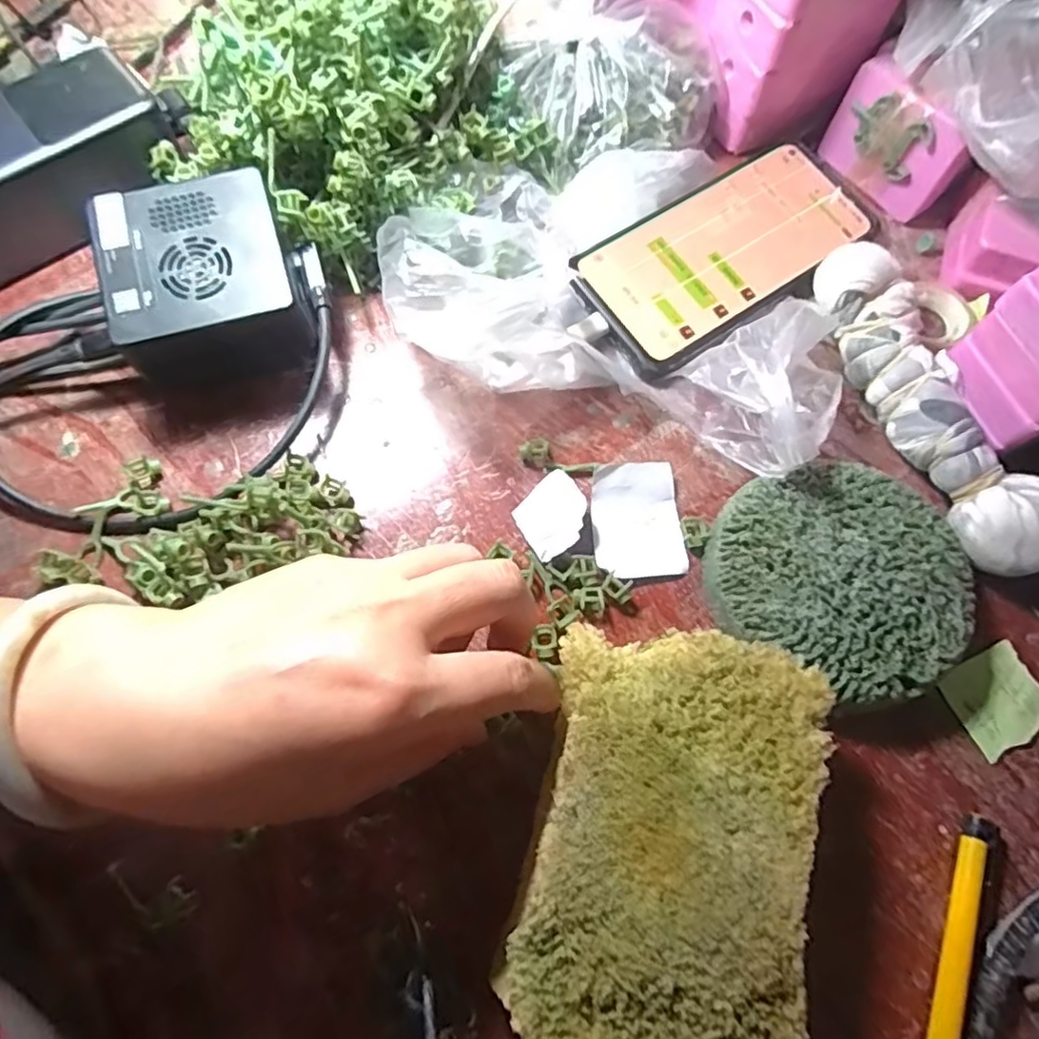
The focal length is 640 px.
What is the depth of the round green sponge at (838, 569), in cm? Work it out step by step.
Edges: (703, 583), (976, 583)
True size across the line of sight: about 11.4 cm
Size in the image = 976 - 703 = 273 px
Depth = focal length * true size / size in the image = 640 * 11.4 / 273 = 26.7 cm
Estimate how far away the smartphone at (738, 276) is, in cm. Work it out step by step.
Edges: (608, 330), (841, 187)
True size across the line of sight: about 14.2 cm
Size in the image = sqrt((841 - 608)^2 + (330 - 187)^2) = 273 px
Depth = focal length * true size / size in the image = 640 * 14.2 / 273 = 33.3 cm
